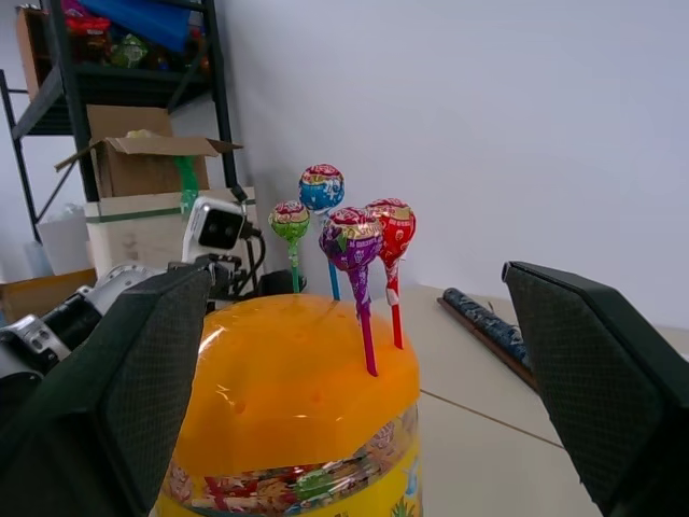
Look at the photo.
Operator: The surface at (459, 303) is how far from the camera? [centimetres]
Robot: Seen from the camera, the surface at (459, 303) lies at a depth of 77.6 cm.
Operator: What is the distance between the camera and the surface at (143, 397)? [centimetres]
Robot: Relative to the camera, the surface at (143, 397) sits at a depth of 6.5 cm.
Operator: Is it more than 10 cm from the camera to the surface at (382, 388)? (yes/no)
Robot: yes
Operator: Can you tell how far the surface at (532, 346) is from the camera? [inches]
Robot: The estimated depth of the surface at (532, 346) from the camera is 3.6 in.
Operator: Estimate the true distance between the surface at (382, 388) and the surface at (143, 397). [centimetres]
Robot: From the surface at (382, 388) to the surface at (143, 397) it is 13.3 cm.
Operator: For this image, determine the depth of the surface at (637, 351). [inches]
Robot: Seen from the camera, the surface at (637, 351) lies at a depth of 2.4 in.
